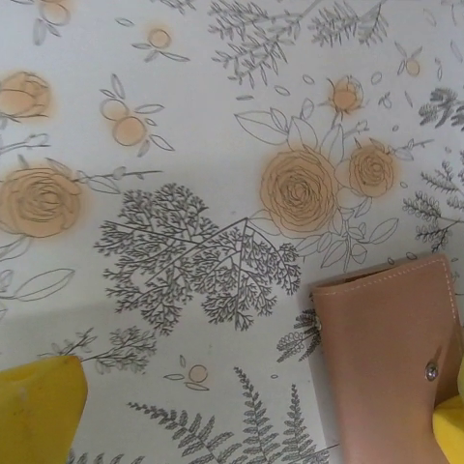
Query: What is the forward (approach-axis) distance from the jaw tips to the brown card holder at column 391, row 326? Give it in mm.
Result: 64 millimetres
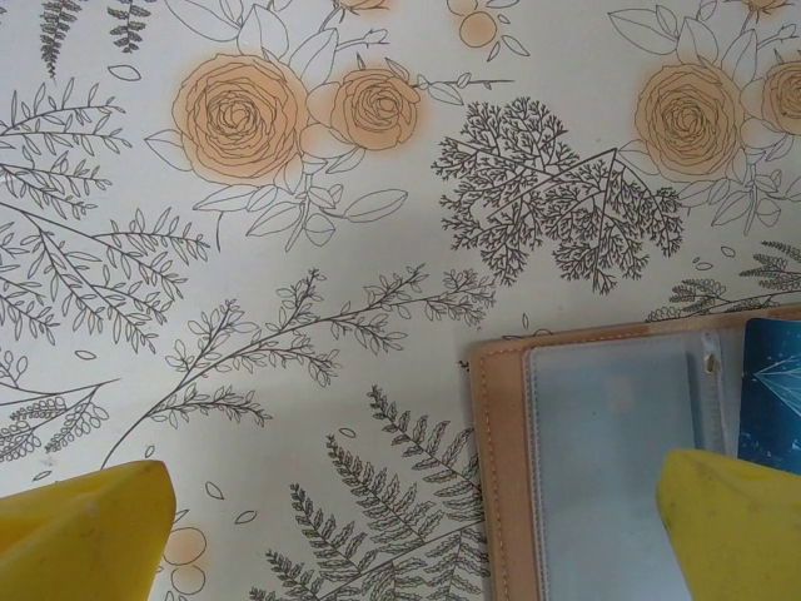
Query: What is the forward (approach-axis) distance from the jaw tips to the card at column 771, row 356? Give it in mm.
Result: 60 millimetres
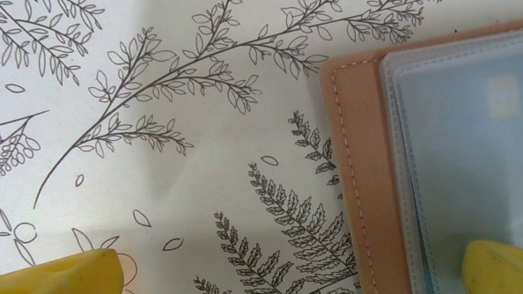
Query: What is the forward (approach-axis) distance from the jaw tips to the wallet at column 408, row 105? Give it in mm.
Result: 17 millimetres
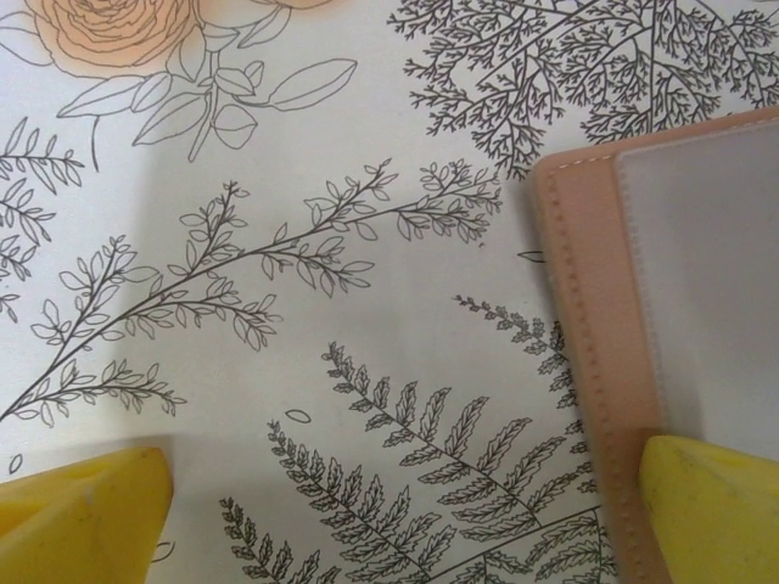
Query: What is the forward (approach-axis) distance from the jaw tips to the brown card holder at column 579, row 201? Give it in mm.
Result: 27 millimetres
